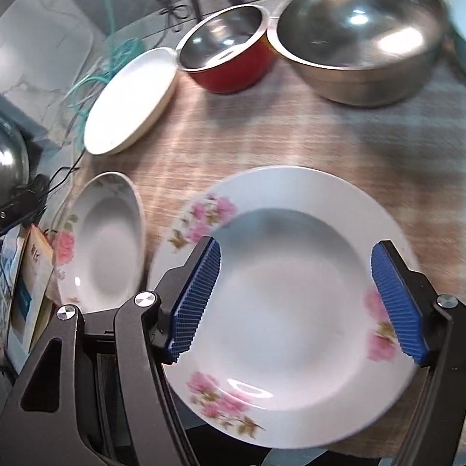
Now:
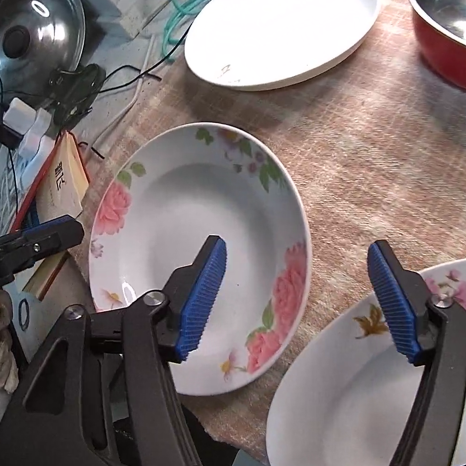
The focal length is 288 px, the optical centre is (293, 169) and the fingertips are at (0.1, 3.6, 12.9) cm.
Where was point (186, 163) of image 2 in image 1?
[96, 203]
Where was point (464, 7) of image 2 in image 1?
[220, 43]
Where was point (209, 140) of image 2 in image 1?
[101, 184]
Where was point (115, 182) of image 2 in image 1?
[63, 231]
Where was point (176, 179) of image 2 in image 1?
[95, 216]
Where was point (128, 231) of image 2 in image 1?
[77, 258]
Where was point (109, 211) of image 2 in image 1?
[64, 249]
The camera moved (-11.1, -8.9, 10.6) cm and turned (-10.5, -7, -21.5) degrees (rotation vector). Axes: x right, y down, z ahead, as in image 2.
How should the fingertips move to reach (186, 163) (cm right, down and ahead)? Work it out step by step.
Same point in image 1: (96, 203)
Lens distortion: too large to triangulate
Depth ≈ 19.7 cm
Right of the camera ≈ -7.7 cm
Down from the camera ≈ -0.5 cm
Offset = (right, down, depth) - fingertips = (-7.7, -0.5, 19.7) - (0.1, 3.6, 12.9) = (-7.8, -4.1, 6.8) cm
Would closing now pinch that exact spot? no
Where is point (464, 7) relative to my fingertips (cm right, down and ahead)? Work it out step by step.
Same point in image 1: (220, 43)
Lens distortion: too large to triangulate
Depth ≈ 17.5 cm
Right of the camera ≈ 13.9 cm
Down from the camera ≈ -13.2 cm
Offset = (right, down, depth) - fingertips = (13.9, -13.2, 17.5) - (0.1, 3.6, 12.9) = (13.8, -16.8, 4.6) cm
Would closing now pinch that exact spot? no
